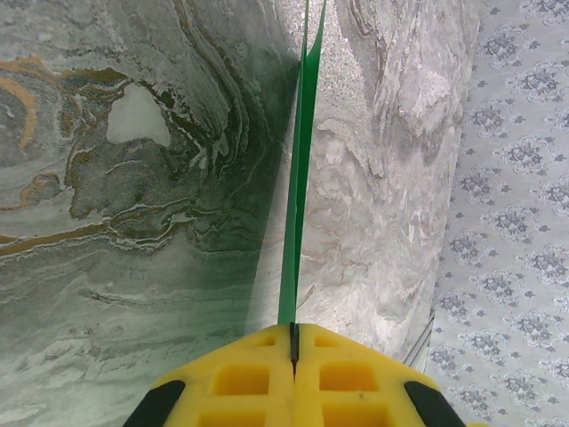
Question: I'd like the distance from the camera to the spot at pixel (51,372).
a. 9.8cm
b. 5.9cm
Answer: a

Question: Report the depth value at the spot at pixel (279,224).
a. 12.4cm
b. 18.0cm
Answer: b

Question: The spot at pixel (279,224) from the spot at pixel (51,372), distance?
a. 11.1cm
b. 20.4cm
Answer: a

